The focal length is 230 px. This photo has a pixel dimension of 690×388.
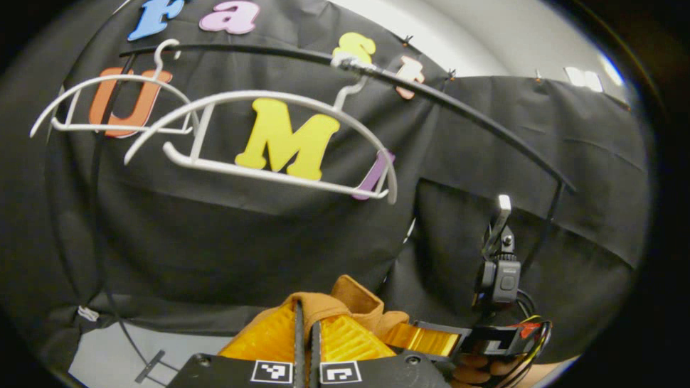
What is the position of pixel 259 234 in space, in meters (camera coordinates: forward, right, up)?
(0.754, -0.299, -0.163)

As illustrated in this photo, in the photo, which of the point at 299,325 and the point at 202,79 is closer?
the point at 299,325

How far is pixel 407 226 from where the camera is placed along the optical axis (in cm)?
109.6

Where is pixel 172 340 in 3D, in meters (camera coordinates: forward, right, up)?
(0.643, -0.811, -0.830)

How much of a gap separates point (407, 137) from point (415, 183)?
0.792ft

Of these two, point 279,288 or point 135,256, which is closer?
point 135,256

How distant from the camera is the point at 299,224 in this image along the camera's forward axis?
0.82m

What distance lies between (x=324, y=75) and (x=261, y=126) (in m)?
0.33

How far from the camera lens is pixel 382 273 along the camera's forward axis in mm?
1109

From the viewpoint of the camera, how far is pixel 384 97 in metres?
0.87

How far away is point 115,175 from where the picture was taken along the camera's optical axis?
442 millimetres

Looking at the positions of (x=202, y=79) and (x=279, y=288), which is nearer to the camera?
(x=202, y=79)

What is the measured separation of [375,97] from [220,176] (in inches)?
26.85

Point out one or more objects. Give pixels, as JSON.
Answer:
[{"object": "hangers", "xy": [255, 148]}]

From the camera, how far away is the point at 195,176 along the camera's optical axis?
591 millimetres

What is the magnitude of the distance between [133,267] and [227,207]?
0.51 metres

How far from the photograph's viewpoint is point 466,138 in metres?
0.91

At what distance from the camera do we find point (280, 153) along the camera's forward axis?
72.2 cm
